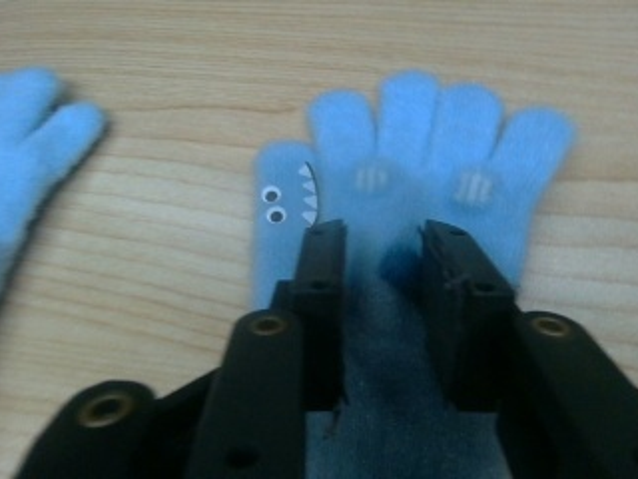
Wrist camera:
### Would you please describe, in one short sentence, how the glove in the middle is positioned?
The glove is lying flat with its fingers extended.

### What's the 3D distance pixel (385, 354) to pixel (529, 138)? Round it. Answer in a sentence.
From pixel (385, 354) to pixel (529, 138) it is 3in.

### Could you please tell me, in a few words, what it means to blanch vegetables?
Boil briefly, then cool in ice water

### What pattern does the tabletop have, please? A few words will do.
Light wood grain

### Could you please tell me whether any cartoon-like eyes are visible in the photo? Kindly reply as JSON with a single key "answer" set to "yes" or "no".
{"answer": "yes"}

